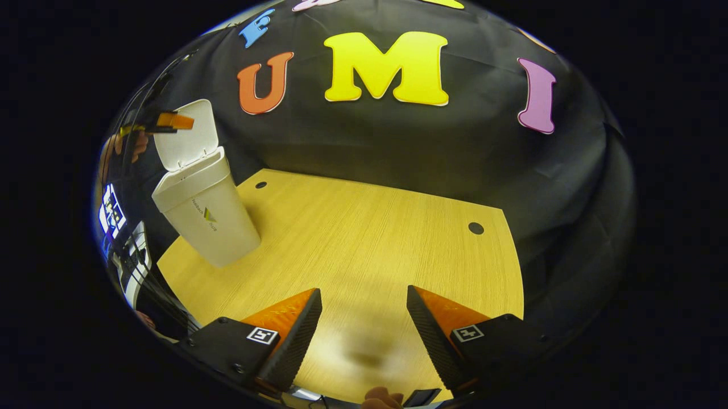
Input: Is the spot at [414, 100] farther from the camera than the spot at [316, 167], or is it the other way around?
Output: The spot at [316, 167]
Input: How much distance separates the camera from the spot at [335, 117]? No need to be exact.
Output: About 50 cm
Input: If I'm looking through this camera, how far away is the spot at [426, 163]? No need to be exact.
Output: About 53 cm
